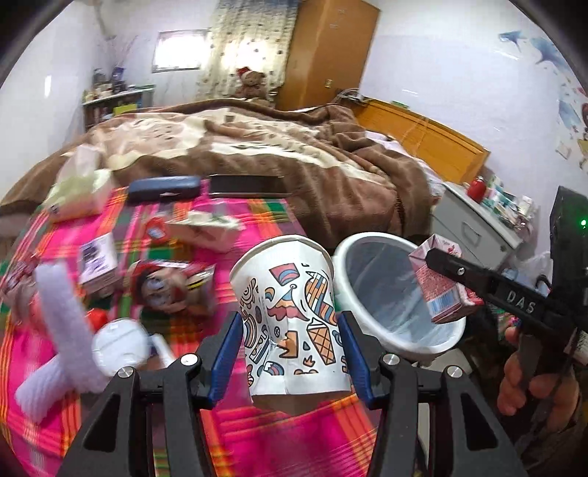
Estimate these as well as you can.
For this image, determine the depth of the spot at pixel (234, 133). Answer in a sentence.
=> I'd say 882 millimeters.
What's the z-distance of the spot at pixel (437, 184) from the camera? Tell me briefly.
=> About 852 millimeters from the camera.
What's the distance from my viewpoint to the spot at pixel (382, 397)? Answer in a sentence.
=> That's 62 millimeters.
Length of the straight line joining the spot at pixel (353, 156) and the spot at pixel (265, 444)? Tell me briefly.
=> About 1034 millimeters.
